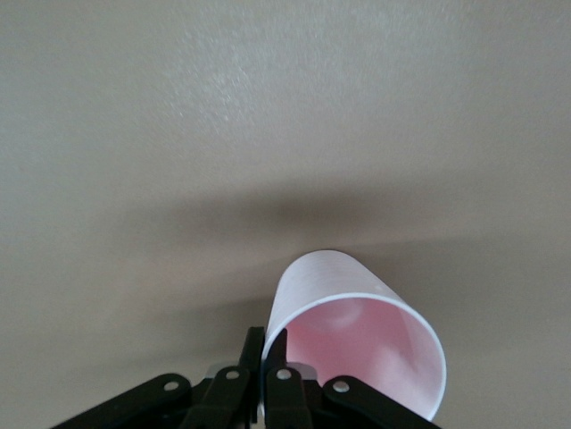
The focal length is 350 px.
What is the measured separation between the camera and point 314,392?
4.53 inches

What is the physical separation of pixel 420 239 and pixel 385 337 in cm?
6.1

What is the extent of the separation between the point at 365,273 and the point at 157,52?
160mm

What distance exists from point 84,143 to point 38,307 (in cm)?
11.2

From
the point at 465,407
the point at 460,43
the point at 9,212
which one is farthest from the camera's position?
the point at 465,407

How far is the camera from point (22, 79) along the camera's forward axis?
0.621 feet

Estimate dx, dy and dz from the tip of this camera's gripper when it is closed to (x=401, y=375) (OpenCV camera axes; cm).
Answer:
(6.5, 1.4, 0.2)

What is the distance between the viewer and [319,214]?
0.666ft

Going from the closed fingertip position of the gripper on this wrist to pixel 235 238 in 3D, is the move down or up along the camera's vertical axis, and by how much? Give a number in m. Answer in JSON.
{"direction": "up", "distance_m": 0.050}

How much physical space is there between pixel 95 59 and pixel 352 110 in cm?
14.3

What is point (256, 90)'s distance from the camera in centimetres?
18.8

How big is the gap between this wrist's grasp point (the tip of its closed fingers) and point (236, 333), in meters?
0.063

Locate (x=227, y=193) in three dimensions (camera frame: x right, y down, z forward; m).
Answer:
(-0.036, -0.014, 0.202)

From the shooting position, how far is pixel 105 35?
18.3 centimetres

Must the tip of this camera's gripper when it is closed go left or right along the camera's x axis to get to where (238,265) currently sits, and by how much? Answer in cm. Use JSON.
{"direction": "left", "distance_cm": 2.0}

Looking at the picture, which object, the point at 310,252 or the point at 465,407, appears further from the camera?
the point at 465,407

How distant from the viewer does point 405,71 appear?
0.184 m

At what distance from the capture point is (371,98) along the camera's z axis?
18.8 centimetres

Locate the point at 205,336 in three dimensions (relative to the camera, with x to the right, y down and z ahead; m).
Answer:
(-0.053, 0.076, 0.223)

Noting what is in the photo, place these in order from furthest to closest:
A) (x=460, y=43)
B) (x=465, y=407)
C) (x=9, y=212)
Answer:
1. (x=465, y=407)
2. (x=9, y=212)
3. (x=460, y=43)

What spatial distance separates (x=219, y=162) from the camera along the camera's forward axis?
0.648 ft

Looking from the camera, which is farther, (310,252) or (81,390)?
(81,390)

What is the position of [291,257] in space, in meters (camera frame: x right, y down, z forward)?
(0.002, 0.024, 0.210)

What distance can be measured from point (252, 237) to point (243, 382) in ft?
0.337

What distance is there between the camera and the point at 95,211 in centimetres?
20.6

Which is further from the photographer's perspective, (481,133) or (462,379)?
(462,379)

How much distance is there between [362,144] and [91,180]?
0.520 ft
